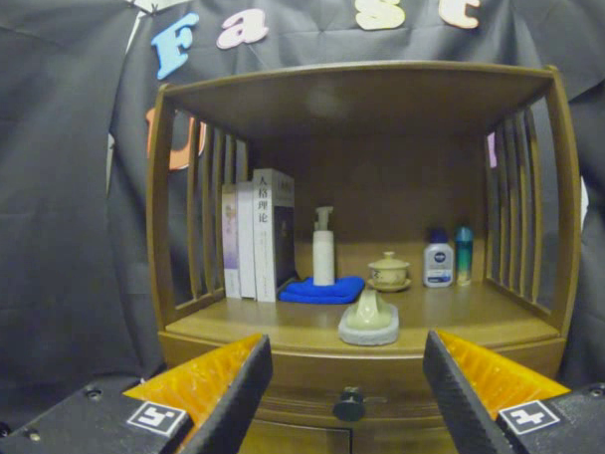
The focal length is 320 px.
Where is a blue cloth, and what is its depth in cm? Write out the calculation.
Location: (300, 292)
Opposite edges: (282, 290), (361, 290)
Size in the image = 361 - 282 = 79 px
True size ≈ 14.8 cm
Depth = focal length · true size / size in the image = 320 · 14.8 / 79 = 59.9 cm
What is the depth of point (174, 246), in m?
1.002
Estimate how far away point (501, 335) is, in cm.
35.5
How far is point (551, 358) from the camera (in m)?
0.309
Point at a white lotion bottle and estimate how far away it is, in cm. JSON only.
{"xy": [322, 237], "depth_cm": 66.1}
